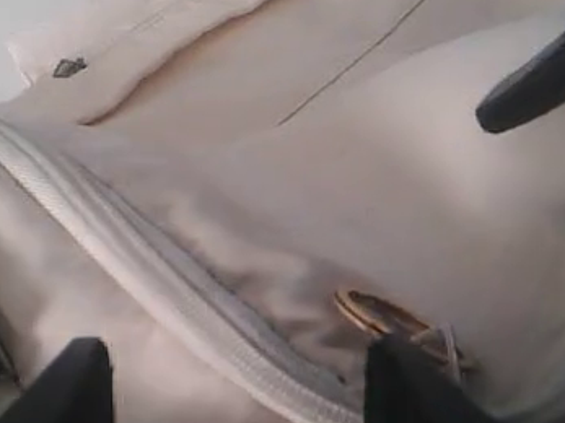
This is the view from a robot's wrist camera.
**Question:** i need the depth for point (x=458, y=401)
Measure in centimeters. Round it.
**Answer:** 10 centimeters

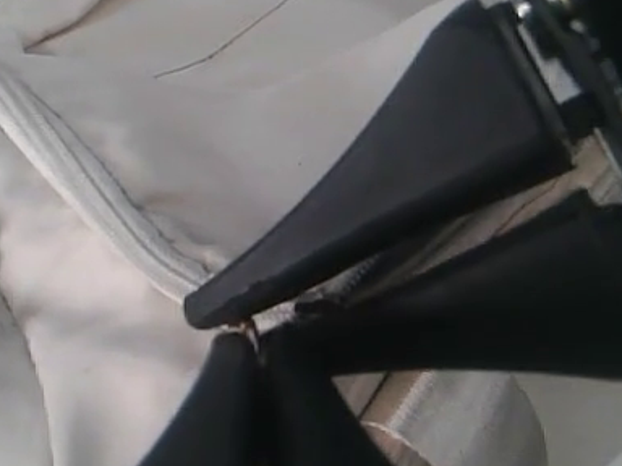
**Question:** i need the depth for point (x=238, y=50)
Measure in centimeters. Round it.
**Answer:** 40 centimeters

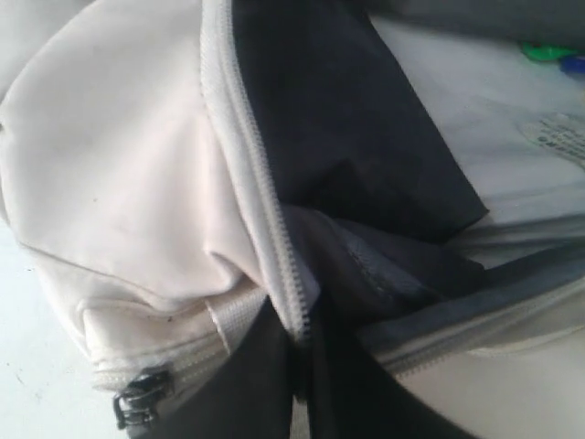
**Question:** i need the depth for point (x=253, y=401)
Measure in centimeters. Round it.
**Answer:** 7 centimeters

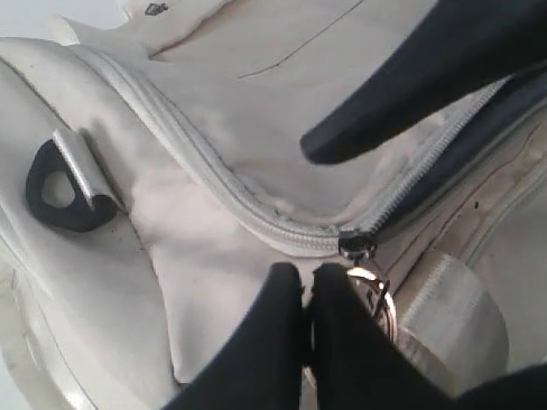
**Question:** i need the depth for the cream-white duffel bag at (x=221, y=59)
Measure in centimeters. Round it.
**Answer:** 41 centimeters

